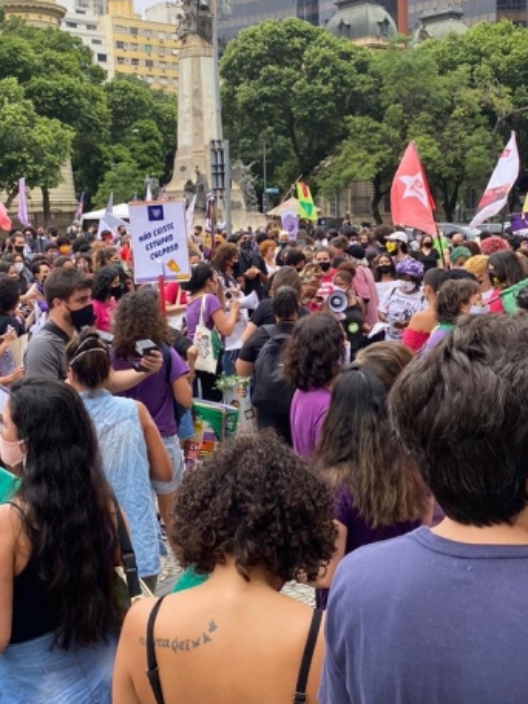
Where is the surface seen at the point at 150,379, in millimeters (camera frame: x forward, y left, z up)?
(5146, 639, -150)

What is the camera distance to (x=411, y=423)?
4.91 feet

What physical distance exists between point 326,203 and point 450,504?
6431 centimetres

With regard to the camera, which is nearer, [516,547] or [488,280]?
[516,547]

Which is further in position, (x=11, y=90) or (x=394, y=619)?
(x=11, y=90)

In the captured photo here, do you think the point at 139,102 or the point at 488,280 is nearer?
the point at 488,280

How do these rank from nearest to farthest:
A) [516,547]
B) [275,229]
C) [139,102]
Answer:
1. [516,547]
2. [275,229]
3. [139,102]

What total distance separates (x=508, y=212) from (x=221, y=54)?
1841 centimetres

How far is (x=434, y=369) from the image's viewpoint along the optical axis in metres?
1.49

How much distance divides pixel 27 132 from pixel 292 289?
3606 centimetres

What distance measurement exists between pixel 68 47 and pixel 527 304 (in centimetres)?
5607

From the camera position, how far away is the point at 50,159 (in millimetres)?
40122

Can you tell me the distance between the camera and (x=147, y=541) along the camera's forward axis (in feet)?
13.2

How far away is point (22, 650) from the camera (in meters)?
2.47

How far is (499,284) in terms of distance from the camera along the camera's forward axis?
655 centimetres

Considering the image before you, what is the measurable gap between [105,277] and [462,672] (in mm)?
5755

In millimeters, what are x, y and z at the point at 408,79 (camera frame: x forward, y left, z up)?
(44032, -6955, 13150)

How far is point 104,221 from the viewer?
60.2 ft

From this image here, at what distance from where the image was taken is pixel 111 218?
58.1ft

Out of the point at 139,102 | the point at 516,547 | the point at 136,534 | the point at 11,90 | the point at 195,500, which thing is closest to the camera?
the point at 516,547

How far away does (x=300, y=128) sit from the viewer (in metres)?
48.0

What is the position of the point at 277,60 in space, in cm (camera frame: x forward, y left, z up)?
(4800, -69, 1541)

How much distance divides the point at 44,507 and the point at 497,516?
1.36 meters
